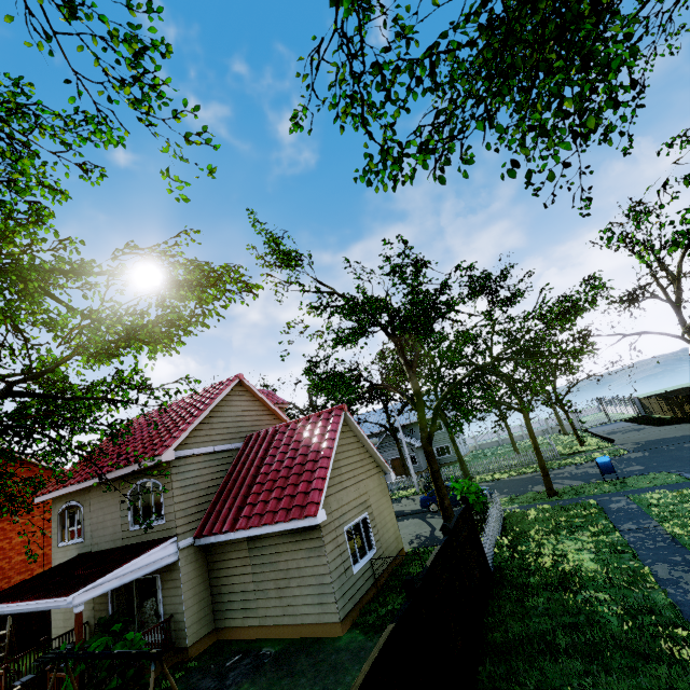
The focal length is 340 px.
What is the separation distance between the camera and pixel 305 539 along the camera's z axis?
10.8 m

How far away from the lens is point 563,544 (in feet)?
39.4

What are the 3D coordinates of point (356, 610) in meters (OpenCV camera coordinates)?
(0.35, 8.25, 10.71)

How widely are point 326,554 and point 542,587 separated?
6110 millimetres

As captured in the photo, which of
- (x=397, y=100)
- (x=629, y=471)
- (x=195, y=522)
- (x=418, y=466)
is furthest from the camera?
(x=418, y=466)

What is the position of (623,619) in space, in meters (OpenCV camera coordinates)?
(6.06, 5.97, 7.51)

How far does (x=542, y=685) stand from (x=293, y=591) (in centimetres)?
692

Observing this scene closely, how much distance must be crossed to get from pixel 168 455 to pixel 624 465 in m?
25.8

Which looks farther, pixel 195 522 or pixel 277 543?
pixel 195 522

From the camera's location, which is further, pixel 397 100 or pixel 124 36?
pixel 124 36

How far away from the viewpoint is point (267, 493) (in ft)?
39.4

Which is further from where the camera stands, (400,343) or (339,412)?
(400,343)

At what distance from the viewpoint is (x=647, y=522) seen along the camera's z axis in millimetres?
12242

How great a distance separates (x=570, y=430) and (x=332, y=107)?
178ft

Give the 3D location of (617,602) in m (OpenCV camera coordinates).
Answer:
(6.44, 6.08, 8.16)

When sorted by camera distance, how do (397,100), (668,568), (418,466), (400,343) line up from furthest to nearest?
(418,466)
(400,343)
(668,568)
(397,100)

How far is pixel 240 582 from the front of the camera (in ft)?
38.0

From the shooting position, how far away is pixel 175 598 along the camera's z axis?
447 inches

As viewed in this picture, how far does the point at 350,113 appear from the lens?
5.41 m

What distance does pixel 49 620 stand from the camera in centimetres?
1622

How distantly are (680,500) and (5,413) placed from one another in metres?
22.4

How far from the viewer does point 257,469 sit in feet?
44.4

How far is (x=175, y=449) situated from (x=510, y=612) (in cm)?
1163
